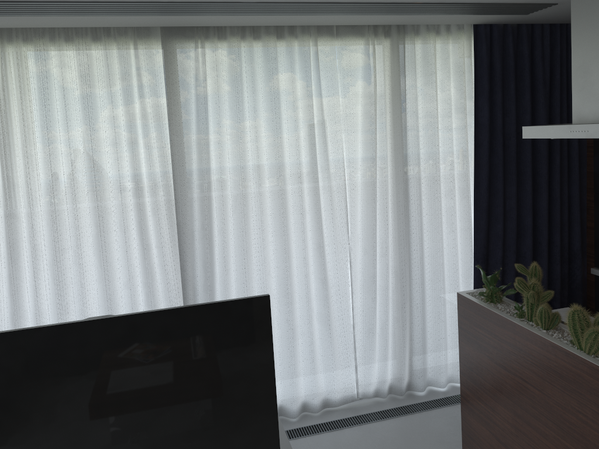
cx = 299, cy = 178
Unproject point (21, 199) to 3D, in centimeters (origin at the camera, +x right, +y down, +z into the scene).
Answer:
(-161, 12, 299)

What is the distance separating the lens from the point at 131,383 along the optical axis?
6.10ft

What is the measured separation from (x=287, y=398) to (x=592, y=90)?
257 cm

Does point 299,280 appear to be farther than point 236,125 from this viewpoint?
Yes

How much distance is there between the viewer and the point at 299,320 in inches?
136

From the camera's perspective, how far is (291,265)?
3.35 metres

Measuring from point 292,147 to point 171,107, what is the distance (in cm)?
79

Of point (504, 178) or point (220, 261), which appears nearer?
point (220, 261)

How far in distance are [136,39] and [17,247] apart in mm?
1373

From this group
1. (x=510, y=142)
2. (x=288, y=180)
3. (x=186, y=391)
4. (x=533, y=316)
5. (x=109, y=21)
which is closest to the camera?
(x=186, y=391)

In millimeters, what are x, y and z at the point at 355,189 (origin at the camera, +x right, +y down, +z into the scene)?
(376, 71, 3446)

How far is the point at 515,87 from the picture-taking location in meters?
3.60

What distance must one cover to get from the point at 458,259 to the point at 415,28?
64.4 inches

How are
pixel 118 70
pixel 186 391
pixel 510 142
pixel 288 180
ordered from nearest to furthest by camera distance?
1. pixel 186 391
2. pixel 118 70
3. pixel 288 180
4. pixel 510 142

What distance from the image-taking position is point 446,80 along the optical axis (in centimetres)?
355

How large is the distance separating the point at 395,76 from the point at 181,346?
2.30 metres

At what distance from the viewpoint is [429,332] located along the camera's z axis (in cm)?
371

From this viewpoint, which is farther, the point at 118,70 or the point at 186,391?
the point at 118,70

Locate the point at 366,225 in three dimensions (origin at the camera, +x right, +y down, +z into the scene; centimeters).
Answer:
(45, 32, 349)

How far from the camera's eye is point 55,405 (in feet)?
5.90

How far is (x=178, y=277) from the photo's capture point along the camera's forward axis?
321cm

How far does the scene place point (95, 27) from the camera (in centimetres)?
300

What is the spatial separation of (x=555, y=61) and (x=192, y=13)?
2.59 m
